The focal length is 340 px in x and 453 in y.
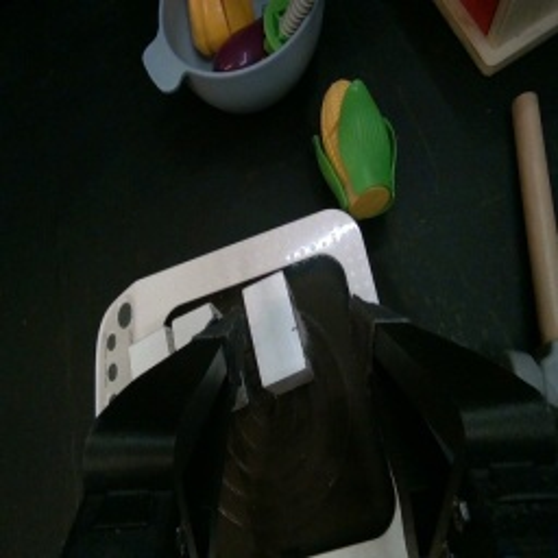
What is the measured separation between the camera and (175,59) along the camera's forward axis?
23.8 centimetres

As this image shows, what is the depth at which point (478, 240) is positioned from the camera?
0.20 metres

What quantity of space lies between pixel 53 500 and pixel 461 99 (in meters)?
0.33

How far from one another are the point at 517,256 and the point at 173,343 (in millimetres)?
197

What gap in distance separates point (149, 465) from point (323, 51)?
0.866 feet

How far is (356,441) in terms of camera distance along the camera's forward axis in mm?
181

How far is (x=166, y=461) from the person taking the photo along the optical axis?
2.74 inches

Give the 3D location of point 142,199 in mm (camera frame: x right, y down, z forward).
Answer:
(-105, -44, 260)

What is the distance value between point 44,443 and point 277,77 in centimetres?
23.6

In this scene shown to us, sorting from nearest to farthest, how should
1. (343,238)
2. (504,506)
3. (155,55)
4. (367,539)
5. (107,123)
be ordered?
(504,506) < (367,539) < (343,238) < (155,55) < (107,123)

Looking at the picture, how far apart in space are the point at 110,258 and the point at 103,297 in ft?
0.07

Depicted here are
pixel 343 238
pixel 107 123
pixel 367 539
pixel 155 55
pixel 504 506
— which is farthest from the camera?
pixel 107 123

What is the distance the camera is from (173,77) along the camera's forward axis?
0.23 m

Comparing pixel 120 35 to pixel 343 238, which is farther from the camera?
pixel 120 35

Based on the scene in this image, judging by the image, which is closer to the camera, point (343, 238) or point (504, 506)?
point (504, 506)

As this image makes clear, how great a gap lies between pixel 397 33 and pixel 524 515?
0.27 metres

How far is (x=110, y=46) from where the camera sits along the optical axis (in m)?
0.32

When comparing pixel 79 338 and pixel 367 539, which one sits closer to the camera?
pixel 367 539

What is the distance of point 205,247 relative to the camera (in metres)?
0.24

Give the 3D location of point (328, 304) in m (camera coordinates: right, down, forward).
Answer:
(0.028, 0.012, 0.202)

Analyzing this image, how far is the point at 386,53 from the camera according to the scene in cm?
25.7

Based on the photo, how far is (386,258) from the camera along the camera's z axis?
0.21 metres

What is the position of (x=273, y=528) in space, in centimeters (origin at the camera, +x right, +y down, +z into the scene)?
(-0.4, 9.8, 17.7)
